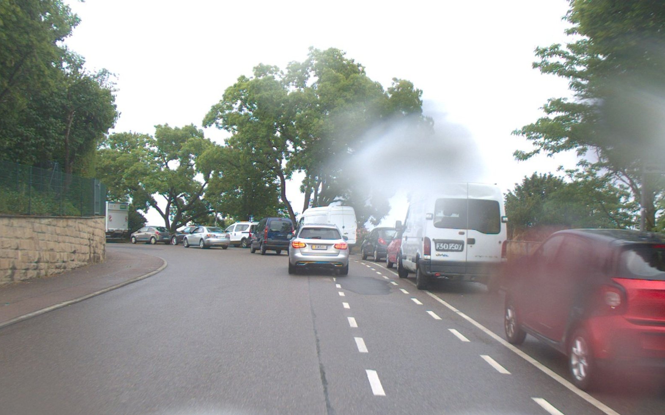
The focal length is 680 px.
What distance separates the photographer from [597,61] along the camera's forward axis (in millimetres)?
7513

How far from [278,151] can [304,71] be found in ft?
19.7

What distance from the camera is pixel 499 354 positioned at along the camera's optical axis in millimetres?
8322

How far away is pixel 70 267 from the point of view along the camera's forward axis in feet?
69.1

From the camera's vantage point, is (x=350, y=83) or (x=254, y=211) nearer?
(x=350, y=83)

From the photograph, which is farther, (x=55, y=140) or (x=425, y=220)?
(x=55, y=140)

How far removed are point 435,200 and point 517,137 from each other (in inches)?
292

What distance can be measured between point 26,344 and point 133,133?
6004cm

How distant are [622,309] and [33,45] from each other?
13360mm

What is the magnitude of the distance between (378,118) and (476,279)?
2952cm

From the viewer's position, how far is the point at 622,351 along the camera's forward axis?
6390mm

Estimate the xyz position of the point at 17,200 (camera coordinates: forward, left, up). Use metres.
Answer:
(18.78, 8.64, 0.18)

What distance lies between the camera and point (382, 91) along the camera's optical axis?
4760cm

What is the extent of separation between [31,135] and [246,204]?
36.0 metres

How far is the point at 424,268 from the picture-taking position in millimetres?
15645

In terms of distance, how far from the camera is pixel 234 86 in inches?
1974

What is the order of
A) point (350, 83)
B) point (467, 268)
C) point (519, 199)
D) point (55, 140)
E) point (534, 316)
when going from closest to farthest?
point (534, 316), point (467, 268), point (55, 140), point (519, 199), point (350, 83)

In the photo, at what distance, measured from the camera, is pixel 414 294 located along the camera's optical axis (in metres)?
15.1

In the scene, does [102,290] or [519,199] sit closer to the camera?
[102,290]

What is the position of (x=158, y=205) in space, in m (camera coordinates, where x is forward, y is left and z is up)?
(66.05, 16.80, 0.16)

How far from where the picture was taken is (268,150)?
49.3 meters

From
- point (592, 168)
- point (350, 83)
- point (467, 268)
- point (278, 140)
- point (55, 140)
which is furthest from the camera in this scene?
point (278, 140)

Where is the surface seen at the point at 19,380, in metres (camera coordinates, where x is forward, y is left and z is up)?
(6.88, 3.15, -1.67)
